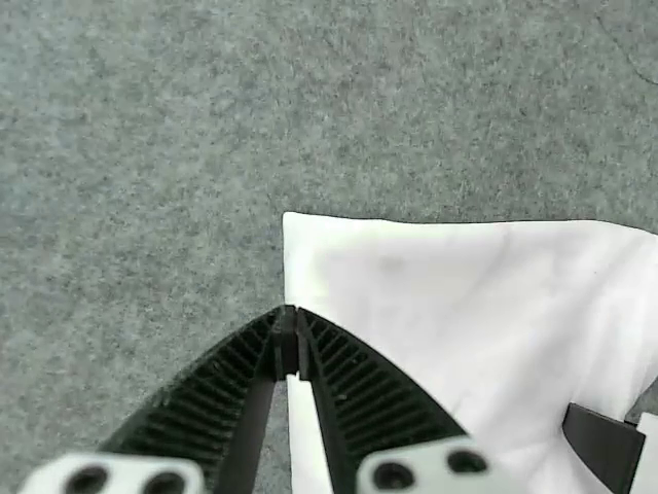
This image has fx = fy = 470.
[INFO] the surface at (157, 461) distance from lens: 0.075 metres
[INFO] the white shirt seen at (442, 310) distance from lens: 0.217 metres
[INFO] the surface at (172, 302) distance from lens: 0.199 metres
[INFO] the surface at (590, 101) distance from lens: 0.228 metres
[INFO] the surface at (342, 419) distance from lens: 0.087 metres
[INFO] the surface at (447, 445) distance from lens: 0.078 metres
